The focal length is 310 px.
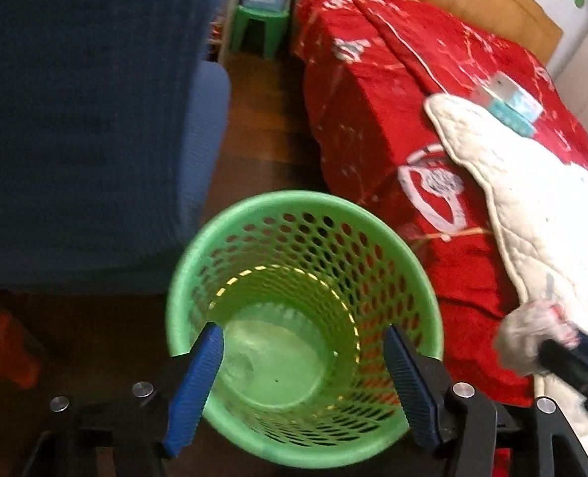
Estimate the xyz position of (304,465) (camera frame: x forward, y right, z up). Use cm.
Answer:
(19.1, 0.6, -17.8)

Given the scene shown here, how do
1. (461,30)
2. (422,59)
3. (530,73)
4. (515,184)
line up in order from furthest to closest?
(530,73) > (461,30) > (422,59) > (515,184)

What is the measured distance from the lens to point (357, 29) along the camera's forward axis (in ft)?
2.588

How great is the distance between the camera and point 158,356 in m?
0.608

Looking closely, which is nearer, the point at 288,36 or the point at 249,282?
the point at 249,282

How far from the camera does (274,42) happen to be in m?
1.350

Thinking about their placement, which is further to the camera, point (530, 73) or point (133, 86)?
point (530, 73)

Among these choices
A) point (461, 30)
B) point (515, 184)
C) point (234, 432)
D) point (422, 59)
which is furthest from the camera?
point (461, 30)

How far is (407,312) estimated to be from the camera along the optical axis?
0.321 meters

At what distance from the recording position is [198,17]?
0.091 m

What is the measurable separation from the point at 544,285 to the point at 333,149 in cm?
55.2

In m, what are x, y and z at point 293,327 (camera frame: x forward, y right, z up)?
(0.490, -0.001, -0.146)

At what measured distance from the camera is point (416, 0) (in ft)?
3.543

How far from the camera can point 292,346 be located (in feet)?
1.555

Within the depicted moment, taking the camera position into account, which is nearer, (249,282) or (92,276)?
(92,276)

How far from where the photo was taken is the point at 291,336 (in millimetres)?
483

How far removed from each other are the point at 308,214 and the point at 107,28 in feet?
0.926

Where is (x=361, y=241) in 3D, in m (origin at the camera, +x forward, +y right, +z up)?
(0.351, 0.078, -0.003)

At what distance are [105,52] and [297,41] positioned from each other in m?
1.321

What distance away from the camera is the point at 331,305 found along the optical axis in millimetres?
476

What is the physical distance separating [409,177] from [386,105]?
0.638ft

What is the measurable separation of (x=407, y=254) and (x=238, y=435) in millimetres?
244

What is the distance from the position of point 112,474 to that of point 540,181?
102.0cm
